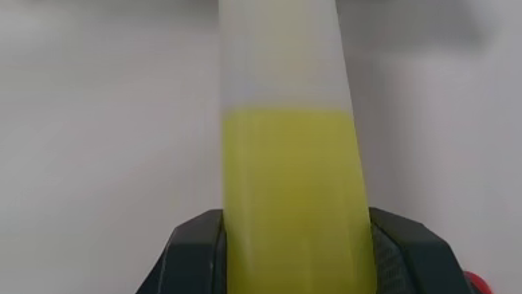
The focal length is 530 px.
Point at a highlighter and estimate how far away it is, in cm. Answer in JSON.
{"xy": [285, 133], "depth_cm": 9.2}
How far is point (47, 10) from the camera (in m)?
0.182
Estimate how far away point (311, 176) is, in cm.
8.9
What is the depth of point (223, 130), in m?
0.096
